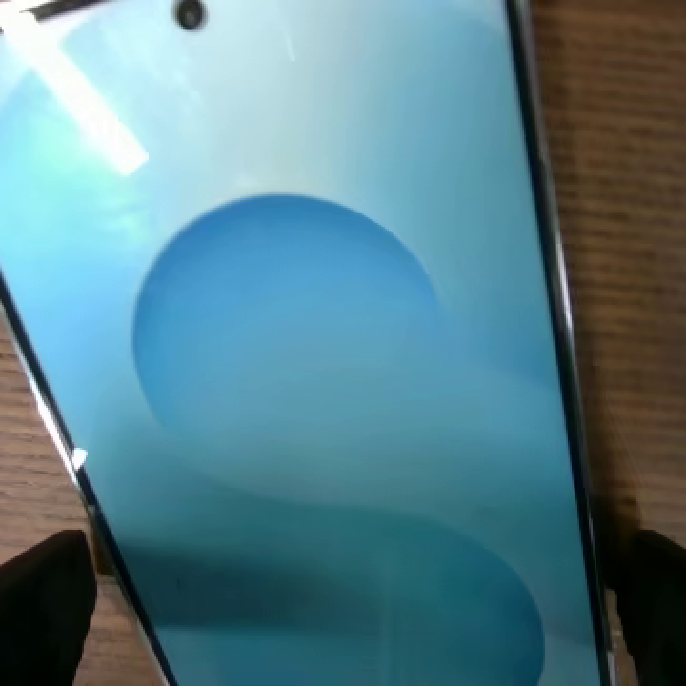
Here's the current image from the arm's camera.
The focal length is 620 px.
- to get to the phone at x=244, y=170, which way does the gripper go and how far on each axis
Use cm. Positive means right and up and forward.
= -1.4, 5.8, 0.8
